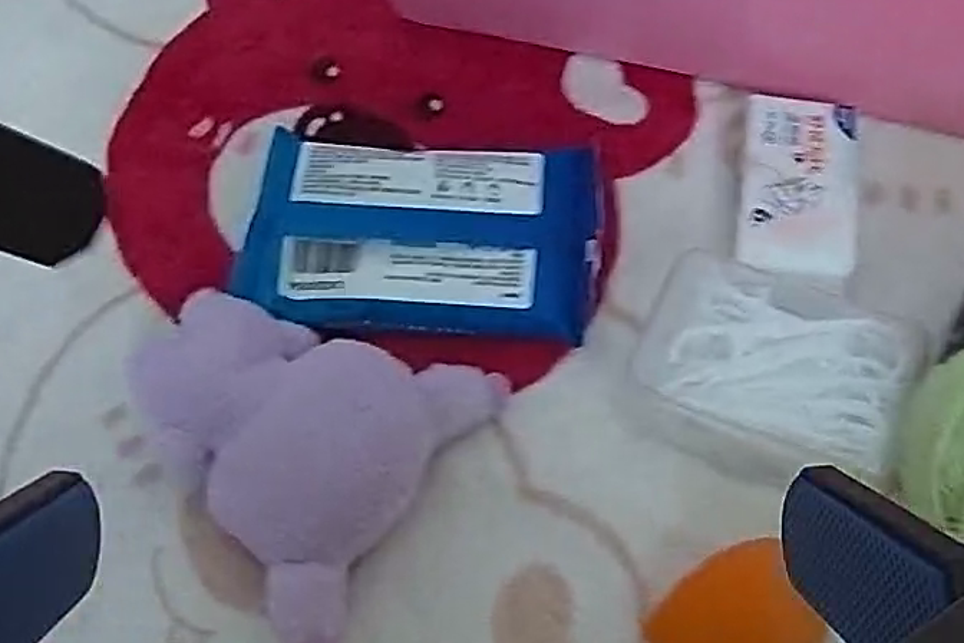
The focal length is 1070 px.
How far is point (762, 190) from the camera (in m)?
0.368
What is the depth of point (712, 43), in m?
0.397
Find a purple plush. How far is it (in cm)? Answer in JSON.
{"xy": [306, 438], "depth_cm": 31.8}
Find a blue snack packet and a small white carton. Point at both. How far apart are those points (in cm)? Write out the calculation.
Blue snack packet: at (421, 237), depth ≈ 37.7 cm
Small white carton: at (801, 187), depth ≈ 36.6 cm
Difference in the image plane ≈ 13.7 cm
Depth difference = 37.7 − 36.6 = 1.1 cm
Total distance = √(difference in the image plane² + depth difference²) = √(13.7² + 1.1²) = 13.7 cm
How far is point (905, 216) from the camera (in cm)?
37.0
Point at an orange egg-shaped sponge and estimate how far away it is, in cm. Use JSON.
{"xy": [729, 620], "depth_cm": 27.8}
